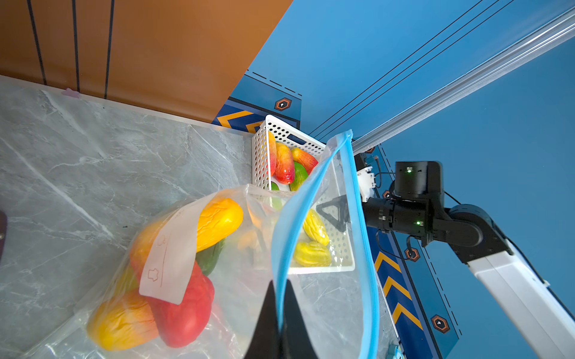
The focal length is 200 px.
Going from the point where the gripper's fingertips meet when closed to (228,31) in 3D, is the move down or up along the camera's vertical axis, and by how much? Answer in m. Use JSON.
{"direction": "up", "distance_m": 0.268}

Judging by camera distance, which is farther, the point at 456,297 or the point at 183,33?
the point at 456,297

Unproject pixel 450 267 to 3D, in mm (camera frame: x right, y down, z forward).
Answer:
(515, 259, 612)

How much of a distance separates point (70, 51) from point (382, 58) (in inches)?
22.27

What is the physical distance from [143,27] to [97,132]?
171 millimetres

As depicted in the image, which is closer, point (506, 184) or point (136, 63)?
point (136, 63)

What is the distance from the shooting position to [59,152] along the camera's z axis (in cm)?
28.8

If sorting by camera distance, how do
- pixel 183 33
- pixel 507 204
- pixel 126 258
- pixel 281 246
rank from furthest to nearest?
pixel 507 204 → pixel 183 33 → pixel 126 258 → pixel 281 246

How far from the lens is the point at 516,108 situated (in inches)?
21.09

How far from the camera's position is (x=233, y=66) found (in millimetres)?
381

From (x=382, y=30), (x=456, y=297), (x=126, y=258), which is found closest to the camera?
(x=126, y=258)

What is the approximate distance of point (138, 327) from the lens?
21.1 cm

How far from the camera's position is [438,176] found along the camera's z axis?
336mm

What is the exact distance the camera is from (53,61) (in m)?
0.29

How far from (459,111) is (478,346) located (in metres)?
0.63

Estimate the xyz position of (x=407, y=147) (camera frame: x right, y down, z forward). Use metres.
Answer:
(0.450, -0.098, 0.721)

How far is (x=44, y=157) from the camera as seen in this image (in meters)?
0.28

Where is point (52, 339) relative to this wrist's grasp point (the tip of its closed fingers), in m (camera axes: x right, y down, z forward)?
(-0.256, 0.122, 0.130)

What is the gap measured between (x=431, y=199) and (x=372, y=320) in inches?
12.05

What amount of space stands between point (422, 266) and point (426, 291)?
7.3cm

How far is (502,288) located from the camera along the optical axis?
0.924 feet

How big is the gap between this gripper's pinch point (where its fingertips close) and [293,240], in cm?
2.5

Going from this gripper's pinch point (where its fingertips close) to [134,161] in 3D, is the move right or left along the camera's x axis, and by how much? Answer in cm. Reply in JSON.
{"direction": "left", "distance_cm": 25.3}

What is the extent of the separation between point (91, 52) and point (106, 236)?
0.26 meters

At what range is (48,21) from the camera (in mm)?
253

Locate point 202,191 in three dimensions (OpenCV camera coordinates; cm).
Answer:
(-15.9, 2.9, 40.5)
